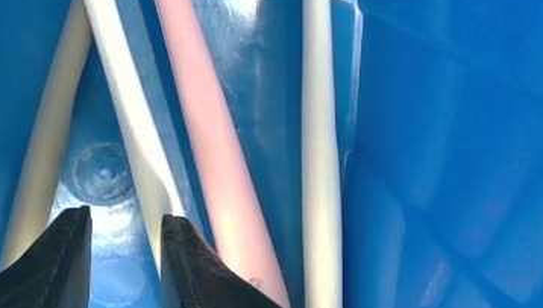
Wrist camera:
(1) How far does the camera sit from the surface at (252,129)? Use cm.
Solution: ~16.0 cm.
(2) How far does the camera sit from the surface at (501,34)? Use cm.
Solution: ~11.5 cm.
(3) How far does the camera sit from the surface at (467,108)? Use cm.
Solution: ~12.5 cm.
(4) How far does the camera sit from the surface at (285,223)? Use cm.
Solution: ~17.2 cm.
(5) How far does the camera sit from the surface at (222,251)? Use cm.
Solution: ~15.9 cm.
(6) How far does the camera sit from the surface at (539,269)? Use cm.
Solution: ~11.4 cm.
